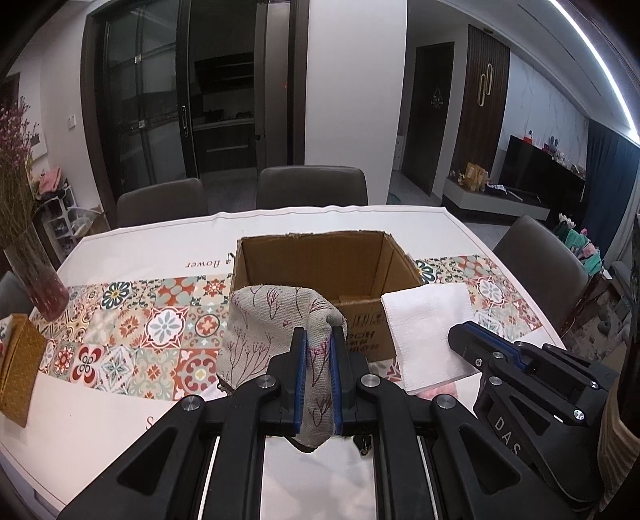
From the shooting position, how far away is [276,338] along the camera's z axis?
13.2cm

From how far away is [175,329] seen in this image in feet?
1.327

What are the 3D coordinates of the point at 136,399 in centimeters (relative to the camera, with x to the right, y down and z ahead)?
(-30.0, 21.0, 28.4)

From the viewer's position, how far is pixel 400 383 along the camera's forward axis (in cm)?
34.4

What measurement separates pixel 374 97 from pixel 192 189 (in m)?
1.200

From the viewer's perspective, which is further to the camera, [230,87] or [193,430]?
[230,87]

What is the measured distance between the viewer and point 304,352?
101mm

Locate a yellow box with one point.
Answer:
(18, 368)

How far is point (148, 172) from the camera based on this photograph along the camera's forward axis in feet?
4.507

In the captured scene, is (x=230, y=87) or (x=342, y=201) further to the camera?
(x=230, y=87)

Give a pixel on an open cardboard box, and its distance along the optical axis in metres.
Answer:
(320, 260), 0.405 metres

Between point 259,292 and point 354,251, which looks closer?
point 259,292

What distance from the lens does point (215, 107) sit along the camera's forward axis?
9.282 feet

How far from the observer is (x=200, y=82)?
246.3 cm

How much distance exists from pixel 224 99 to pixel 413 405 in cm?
400.2

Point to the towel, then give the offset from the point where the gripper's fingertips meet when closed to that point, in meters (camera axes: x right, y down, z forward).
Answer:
(428, 324), offset (0.081, 0.003, 0.032)

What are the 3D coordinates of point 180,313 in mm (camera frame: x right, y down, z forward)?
(-275, 81, 436)

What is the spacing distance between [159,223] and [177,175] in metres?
1.041

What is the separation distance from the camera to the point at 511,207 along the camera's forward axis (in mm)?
2249

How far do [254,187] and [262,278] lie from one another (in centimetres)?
261.6
